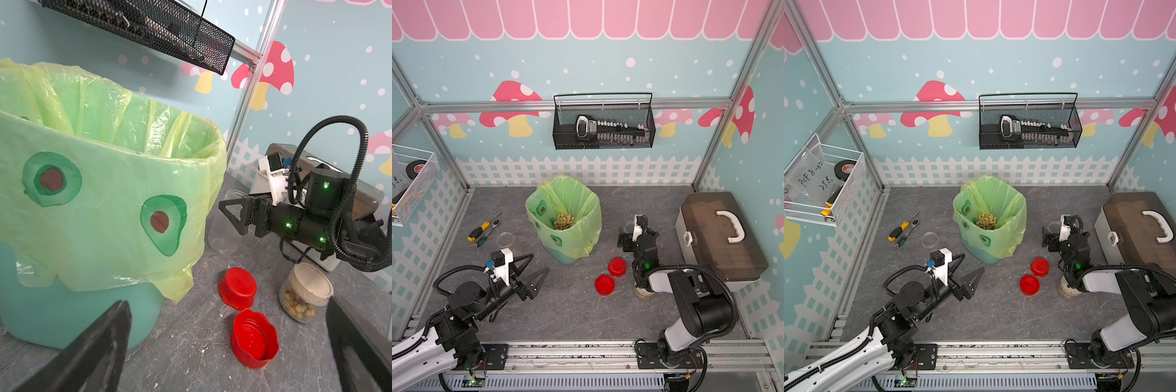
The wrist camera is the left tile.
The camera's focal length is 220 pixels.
With respect to the gripper tips, the lateral displacement of the squat jar at column 306, row 295 is 5.7 inches to the right.
The gripper's remaining advance to be level with the squat jar at column 306, row 295 is 8.1 inches.
